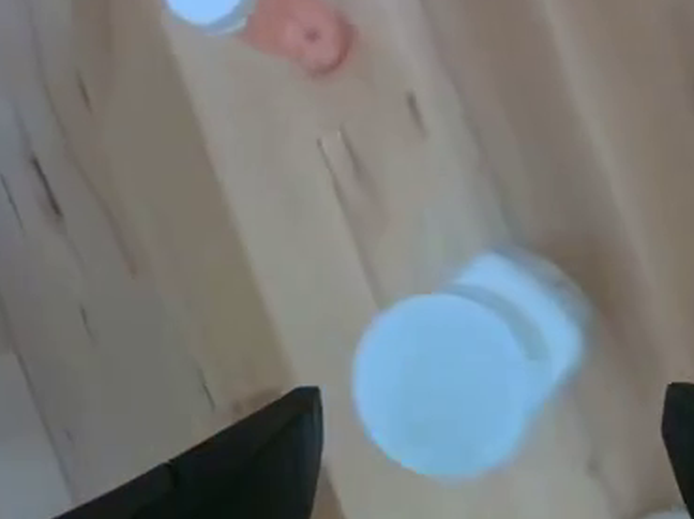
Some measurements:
How far must the arm move sideways so the gripper is aligned with the white bottle at (460, 360)? Report lengths in inches. Number only. Count right as positive.
-0.2
How far must I push the gripper forward so the fingertips line up with the white bottle at (460, 360)? Report lengths in inches. Number only.
0.5
Measure how far the red-orange-capped bottle at (254, 8) is from the gripper's fingertips. Report lengths in inches. Number only.
4.8
If I want the jaws centered on the white bottle at (460, 360) vertically in the wrist view, how far up or down do I go? Report lengths in inches. Number only. Positive means up.
0.2
